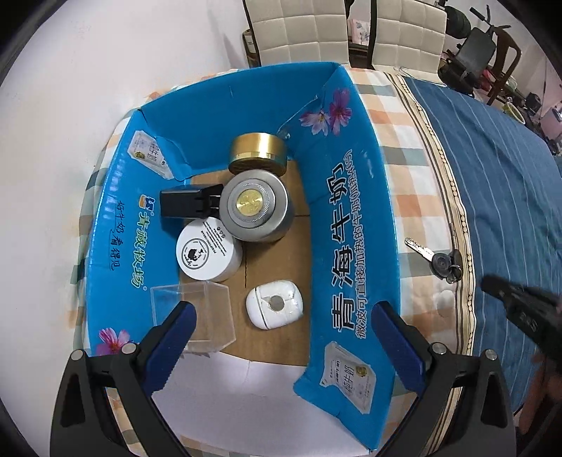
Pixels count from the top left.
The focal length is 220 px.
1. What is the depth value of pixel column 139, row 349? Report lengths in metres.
0.06 metres
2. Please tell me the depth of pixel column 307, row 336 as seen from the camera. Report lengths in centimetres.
20 centimetres
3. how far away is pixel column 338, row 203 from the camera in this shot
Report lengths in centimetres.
18 centimetres
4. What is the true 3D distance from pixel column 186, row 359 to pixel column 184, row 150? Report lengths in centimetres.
24 centimetres
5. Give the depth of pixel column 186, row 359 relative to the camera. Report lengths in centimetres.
19 centimetres
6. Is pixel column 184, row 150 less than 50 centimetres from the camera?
yes
